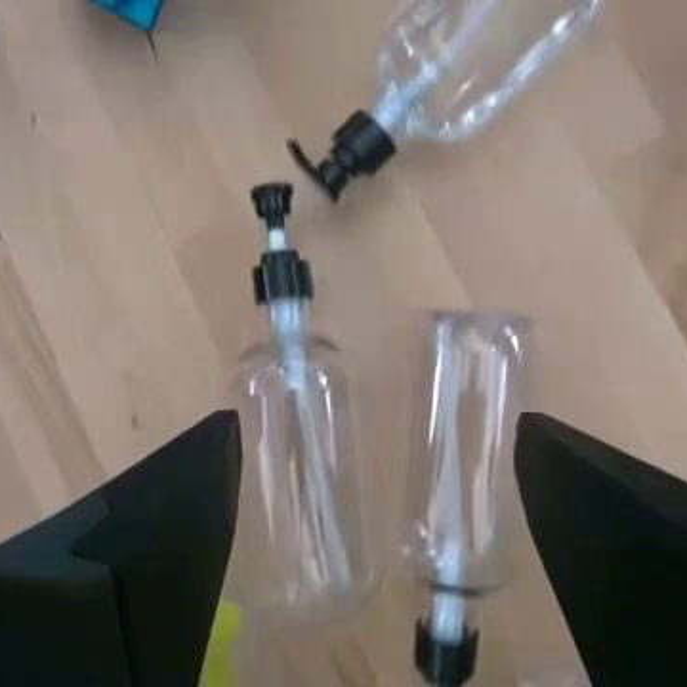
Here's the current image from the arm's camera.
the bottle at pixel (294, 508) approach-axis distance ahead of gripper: 16.5 centimeters
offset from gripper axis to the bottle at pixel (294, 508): left by 2.8 centimeters / down by 13.1 centimeters
